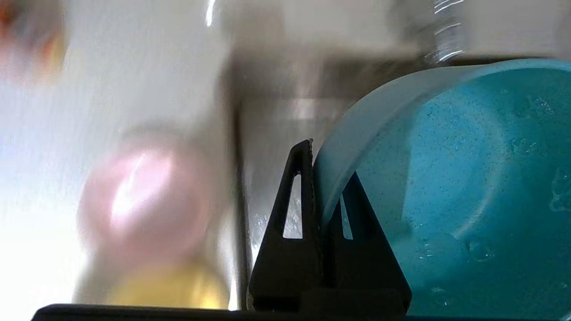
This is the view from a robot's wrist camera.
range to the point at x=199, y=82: 353 mm.
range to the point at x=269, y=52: 375 mm.
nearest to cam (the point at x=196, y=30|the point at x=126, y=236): The point at x=126, y=236.
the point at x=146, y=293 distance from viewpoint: 307 mm.
